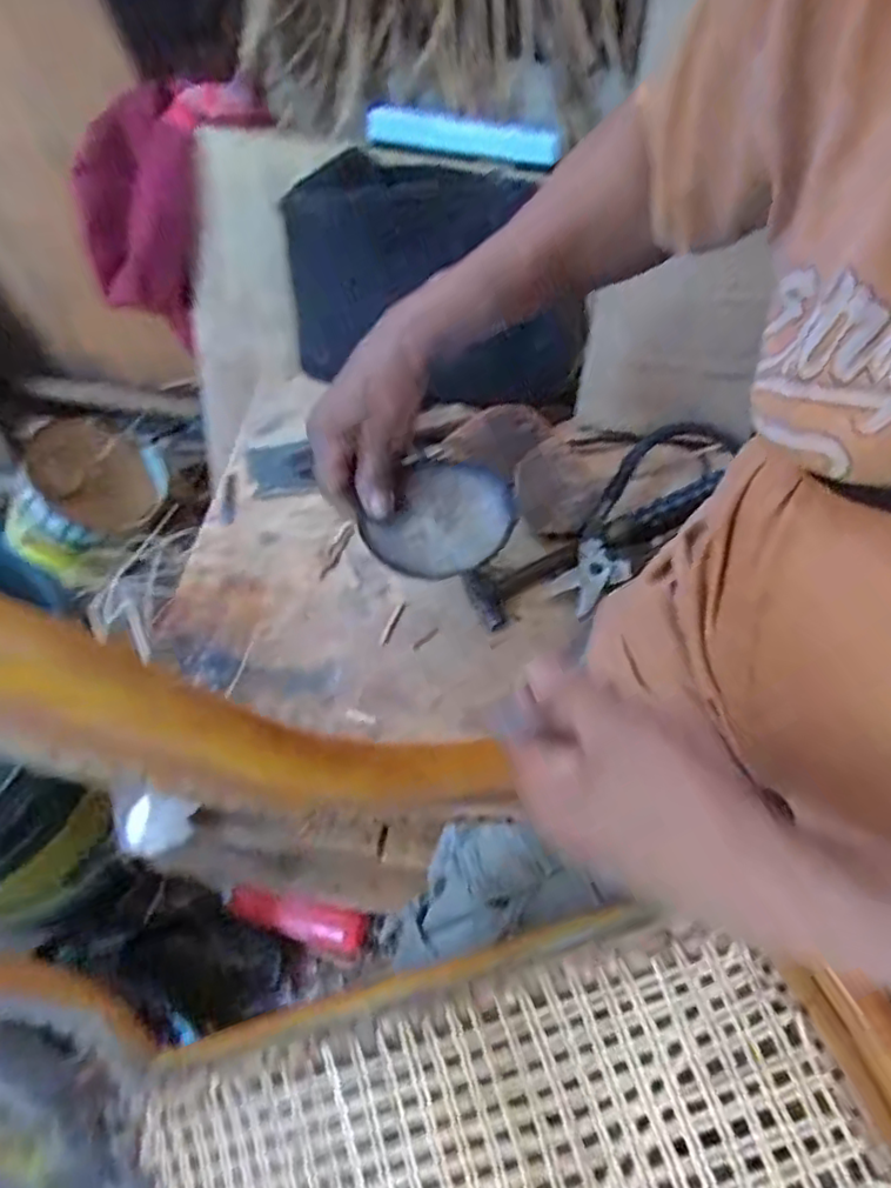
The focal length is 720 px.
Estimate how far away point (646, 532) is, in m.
0.585
